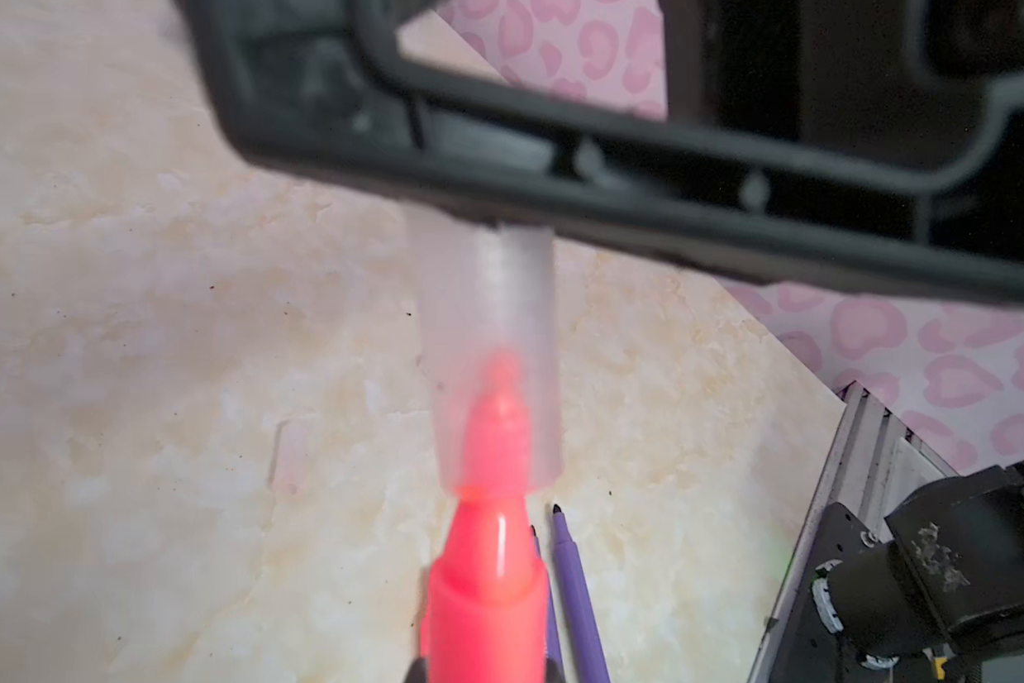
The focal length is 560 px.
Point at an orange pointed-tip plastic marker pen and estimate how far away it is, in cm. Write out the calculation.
Pixel: (492, 643)
Endpoints: (428, 606), (545, 611)
Apparent size = √((545 - 428)² + (611 - 606)²) = 117 px
Physical size ≈ 1.4 cm
Distance from the camera = focal length × physical size / apparent size = 560 × 1.4 / 117 = 6.7 cm
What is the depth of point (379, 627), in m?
0.281
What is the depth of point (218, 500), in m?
0.283
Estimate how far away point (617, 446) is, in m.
0.422
